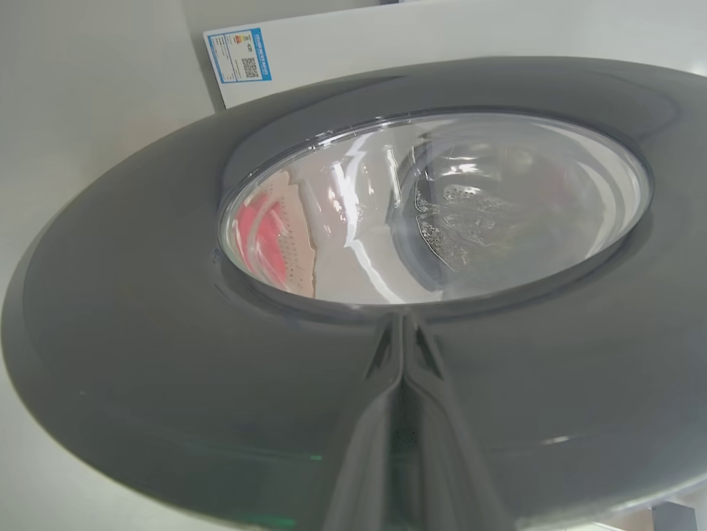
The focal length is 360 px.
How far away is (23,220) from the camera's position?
0.42 metres

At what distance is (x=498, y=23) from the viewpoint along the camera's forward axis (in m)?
0.32

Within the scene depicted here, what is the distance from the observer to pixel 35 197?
426mm

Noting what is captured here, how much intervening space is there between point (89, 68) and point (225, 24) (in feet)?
0.56

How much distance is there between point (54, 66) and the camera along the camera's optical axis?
426mm

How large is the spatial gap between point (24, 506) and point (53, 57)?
1.663 feet

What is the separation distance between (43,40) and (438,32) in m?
0.43

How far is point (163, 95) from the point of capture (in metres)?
0.54

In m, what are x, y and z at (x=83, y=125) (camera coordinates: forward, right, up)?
(0.459, -0.322, 0.167)

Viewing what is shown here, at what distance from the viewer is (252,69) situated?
0.47 meters

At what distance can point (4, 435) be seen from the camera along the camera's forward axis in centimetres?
41.9

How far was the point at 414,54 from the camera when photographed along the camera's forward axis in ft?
1.22

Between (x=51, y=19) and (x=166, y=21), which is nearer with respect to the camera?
(x=51, y=19)

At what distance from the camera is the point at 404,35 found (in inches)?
14.44

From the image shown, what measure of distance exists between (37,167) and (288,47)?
309 millimetres

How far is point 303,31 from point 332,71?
5.3 centimetres

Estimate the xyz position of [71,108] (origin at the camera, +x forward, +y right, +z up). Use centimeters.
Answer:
(44.5, -32.8, 18.3)

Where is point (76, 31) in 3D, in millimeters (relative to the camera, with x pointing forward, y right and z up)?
(441, -324, 275)
